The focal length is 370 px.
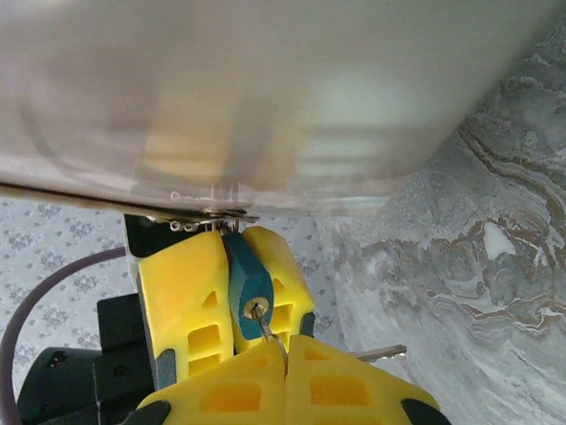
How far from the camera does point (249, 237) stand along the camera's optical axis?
0.388 feet

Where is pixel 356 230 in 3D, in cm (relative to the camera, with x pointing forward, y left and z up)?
(42.9, -8.4, -2.0)

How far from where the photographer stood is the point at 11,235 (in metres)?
0.790

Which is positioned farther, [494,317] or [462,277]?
[462,277]

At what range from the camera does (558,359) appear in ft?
0.487

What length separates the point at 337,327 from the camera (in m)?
0.741

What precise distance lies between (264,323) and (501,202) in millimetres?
121

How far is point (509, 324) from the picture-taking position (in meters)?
0.177

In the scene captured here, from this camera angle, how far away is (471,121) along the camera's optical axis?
0.572 feet

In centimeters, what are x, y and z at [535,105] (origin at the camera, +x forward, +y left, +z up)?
(13.5, -9.2, 3.9)

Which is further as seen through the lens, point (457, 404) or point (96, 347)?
point (96, 347)

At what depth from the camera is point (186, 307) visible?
0.359 feet

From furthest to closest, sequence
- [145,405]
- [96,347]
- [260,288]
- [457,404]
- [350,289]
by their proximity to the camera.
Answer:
[96,347] → [350,289] → [457,404] → [260,288] → [145,405]

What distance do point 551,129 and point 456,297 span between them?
0.123 m

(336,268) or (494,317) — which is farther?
(336,268)

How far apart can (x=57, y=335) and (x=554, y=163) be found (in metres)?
0.857

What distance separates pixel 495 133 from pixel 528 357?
0.102m

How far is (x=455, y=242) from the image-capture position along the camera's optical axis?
213 mm

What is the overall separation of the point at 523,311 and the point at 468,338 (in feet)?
0.205

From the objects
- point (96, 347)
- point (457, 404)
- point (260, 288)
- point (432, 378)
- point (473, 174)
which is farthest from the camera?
point (96, 347)

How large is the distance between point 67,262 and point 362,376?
33.43 inches

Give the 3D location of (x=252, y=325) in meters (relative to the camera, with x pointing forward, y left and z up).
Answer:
(0.112, 0.009, -0.034)

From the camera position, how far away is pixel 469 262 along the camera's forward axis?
0.201 metres
